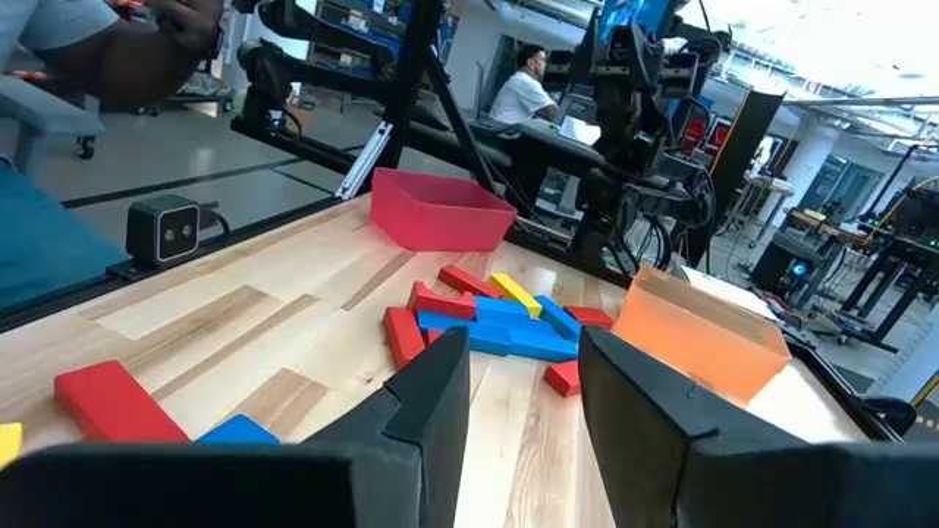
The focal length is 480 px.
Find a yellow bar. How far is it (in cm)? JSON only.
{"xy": [514, 292], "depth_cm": 55.5}
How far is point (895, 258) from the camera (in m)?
3.633
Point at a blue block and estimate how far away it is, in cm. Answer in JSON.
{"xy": [239, 431], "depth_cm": 24.6}
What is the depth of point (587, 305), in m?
0.646
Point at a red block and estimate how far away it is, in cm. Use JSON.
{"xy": [455, 277], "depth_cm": 53.9}
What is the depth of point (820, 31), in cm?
380.8
